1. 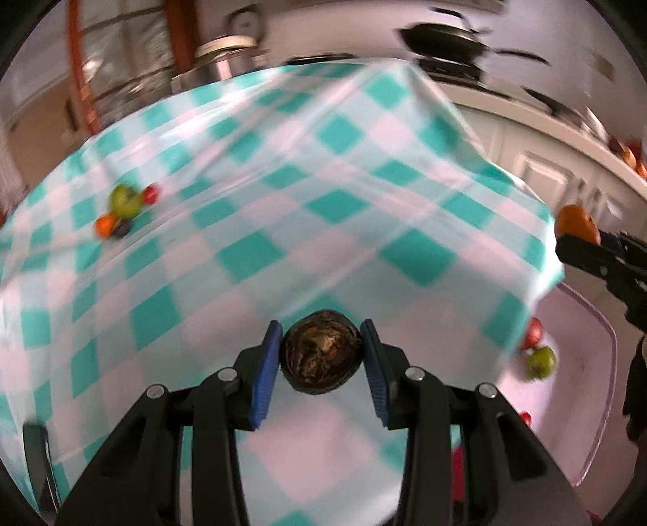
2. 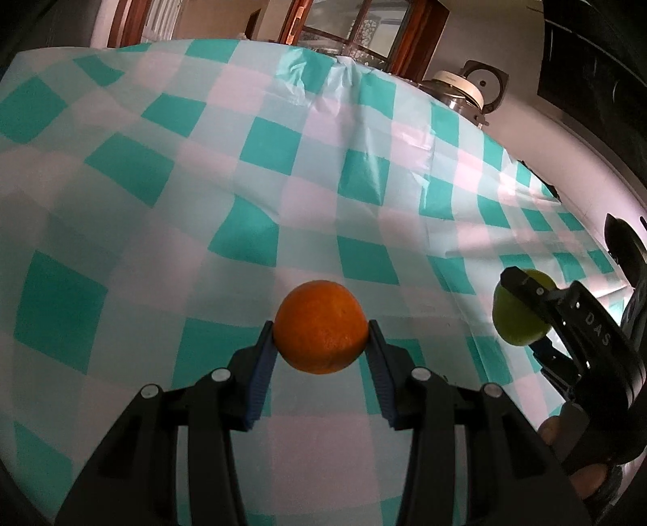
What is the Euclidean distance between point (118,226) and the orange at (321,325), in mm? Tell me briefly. Approximately 124 mm.
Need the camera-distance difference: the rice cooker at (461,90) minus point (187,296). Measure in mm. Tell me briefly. Approximately 506 mm.
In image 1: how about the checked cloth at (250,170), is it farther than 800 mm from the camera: No
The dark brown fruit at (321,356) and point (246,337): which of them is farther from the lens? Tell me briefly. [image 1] Probably point (246,337).
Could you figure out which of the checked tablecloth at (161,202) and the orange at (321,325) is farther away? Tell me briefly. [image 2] The checked tablecloth.
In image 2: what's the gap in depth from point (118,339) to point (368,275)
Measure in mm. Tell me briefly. Estimated 111 mm.
